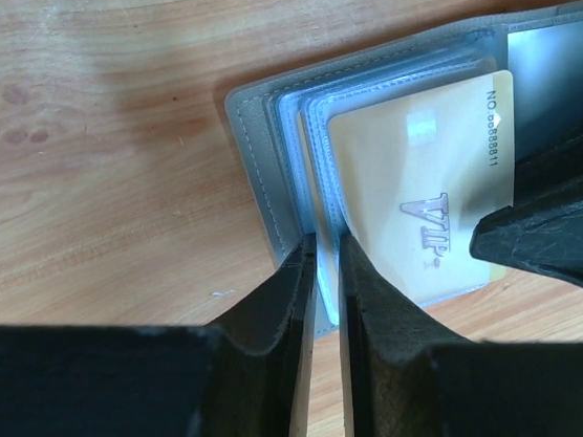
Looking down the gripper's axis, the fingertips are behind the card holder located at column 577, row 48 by 4 centimetres.
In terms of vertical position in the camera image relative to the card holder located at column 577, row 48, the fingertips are further down.
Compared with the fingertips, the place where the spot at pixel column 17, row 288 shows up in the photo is lower.
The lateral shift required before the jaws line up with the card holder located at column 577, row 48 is 7 centimetres right.
